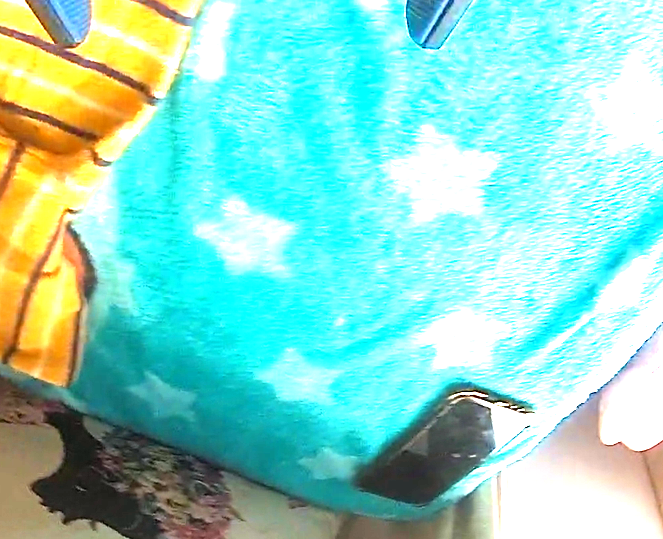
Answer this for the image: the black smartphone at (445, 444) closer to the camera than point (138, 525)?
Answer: nope
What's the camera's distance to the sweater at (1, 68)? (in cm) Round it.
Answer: approximately 20 centimetres
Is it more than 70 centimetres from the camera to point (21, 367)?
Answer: nope
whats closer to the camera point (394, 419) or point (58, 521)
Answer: point (58, 521)
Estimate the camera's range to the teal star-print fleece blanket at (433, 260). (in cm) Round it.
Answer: approximately 27 centimetres
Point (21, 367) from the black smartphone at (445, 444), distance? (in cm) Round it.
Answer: approximately 31 centimetres
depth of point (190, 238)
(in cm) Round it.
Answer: approximately 26 centimetres
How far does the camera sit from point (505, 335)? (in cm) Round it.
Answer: approximately 30 centimetres
